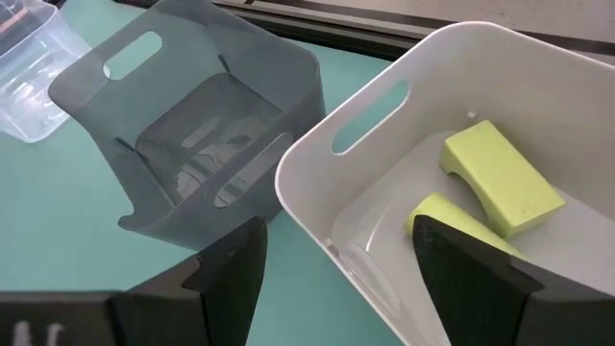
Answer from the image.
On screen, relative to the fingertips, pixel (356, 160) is higher.
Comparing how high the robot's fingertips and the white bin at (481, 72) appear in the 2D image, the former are lower.
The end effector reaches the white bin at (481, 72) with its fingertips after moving 8.3 centimeters to the right, 4.9 centimeters up and 8.0 centimeters forward.
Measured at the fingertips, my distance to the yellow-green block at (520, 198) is 10.5 centimeters.
